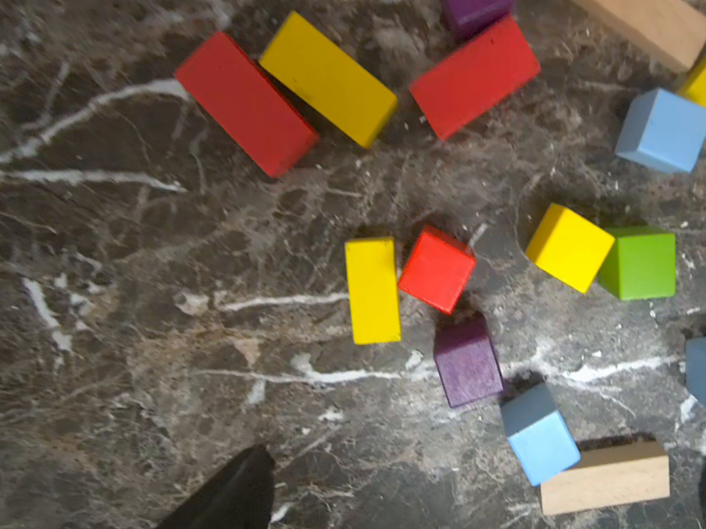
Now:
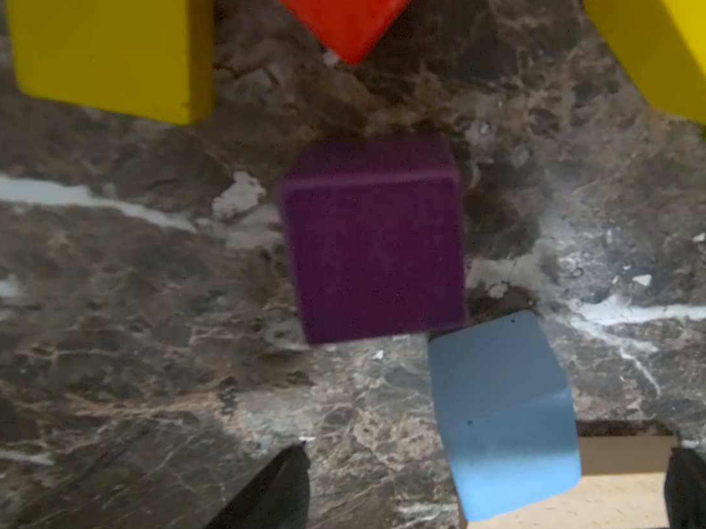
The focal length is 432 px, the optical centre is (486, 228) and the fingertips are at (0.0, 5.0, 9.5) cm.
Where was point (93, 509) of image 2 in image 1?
[369, 520]
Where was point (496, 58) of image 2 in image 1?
[498, 281]
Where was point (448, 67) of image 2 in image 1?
[480, 290]
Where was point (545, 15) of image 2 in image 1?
[512, 261]
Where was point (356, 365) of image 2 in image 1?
[471, 425]
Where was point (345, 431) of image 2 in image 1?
[472, 462]
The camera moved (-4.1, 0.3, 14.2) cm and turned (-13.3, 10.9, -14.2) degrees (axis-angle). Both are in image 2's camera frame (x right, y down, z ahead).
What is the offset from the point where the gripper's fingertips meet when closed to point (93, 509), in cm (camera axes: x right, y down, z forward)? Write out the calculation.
In image 1: (369, 520)
Lens distortion: small
Without the rotation = (369, 520) rotated by (13.3, -10.9, 14.2) degrees = (238, 365)
Shift in x = 238 - 93 = 145 px
Pixels from centre = 238 - 486 = -248 px
Depth = (focal length * move right - pixels from centre * move ahead) / shift = (432 * (-4.1) - (-248) * 14.2) / 145 = (-1771.2 - (-3521.6)) / 145 = 1750.4 / 145 = 12.1 cm
Right of the camera: about -11.1 cm
Down from the camera: about 7.4 cm
Offset = (right, down, depth) - fingertips = (-11.1, 7.4, 12.1) - (0.0, 5.0, 9.5) = (-11.1, 2.4, 2.6) cm
Is that point where the fingertips would close? no
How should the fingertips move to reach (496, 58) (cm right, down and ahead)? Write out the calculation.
In image 1: (498, 281)
Lens distortion: small, but non-square pixels can throw off triangulation
Depth by eye: about 9.3 cm
Right of the camera: about 0.2 cm
Down from the camera: about -3.4 cm
Offset = (right, down, depth) - fingertips = (0.2, -3.4, 9.3) - (0.0, 5.0, 9.5) = (0.2, -8.4, -0.2) cm
Is that point where the fingertips would close? no
